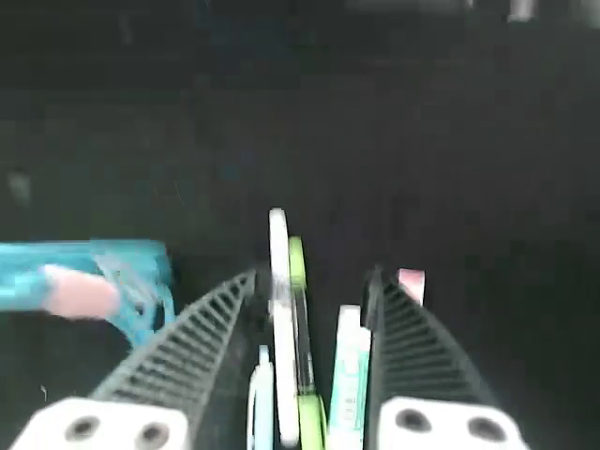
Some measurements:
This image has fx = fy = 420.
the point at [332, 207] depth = 0.30 m
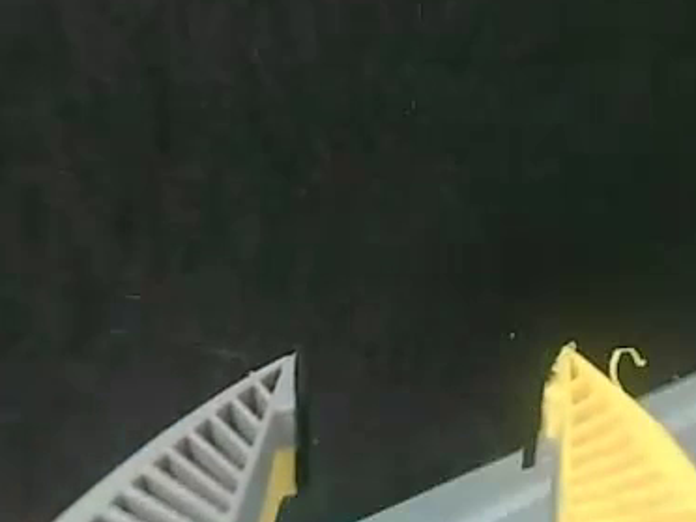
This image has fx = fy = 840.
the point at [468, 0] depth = 0.23 m
